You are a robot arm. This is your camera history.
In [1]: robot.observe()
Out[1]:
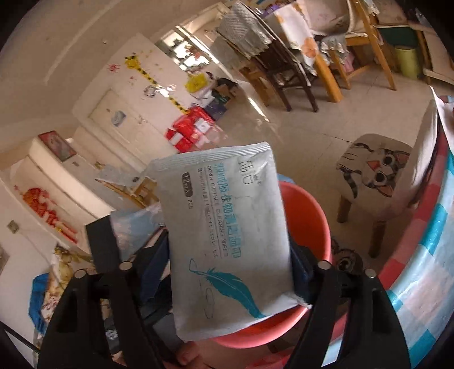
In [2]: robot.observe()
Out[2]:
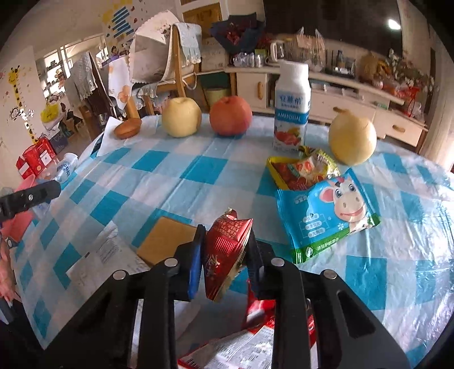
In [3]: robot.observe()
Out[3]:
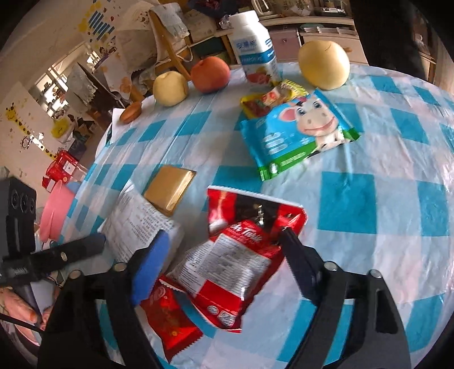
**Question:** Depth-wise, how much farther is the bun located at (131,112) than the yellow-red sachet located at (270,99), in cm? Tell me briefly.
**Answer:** Looks like 21.3 centimeters.

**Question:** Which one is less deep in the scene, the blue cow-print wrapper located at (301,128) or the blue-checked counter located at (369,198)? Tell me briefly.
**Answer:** Closer: the blue-checked counter

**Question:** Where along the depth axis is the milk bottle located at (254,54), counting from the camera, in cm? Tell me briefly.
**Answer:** Close to 19.2 centimeters.

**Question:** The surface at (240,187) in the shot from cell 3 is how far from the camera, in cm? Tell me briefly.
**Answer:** Roughly 17.3 centimeters from the viewpoint.

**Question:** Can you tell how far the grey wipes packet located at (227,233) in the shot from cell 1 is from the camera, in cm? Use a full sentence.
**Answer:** The camera is 10.0 centimeters from the grey wipes packet located at (227,233) in the shot from cell 1.

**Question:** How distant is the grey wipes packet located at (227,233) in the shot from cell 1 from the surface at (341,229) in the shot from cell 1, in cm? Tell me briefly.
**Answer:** Close to 65.1 centimeters.

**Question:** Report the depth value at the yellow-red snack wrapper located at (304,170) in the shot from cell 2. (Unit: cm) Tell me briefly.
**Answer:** Approximately 18.4 centimeters.

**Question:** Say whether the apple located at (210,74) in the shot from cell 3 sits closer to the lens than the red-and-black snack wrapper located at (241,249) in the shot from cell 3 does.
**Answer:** nope

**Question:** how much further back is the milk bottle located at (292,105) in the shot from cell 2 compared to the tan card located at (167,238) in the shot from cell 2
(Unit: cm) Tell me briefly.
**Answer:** 3.8 centimeters more distance.

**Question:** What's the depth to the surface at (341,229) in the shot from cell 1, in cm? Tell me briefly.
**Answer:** Maybe 54.9 centimeters.

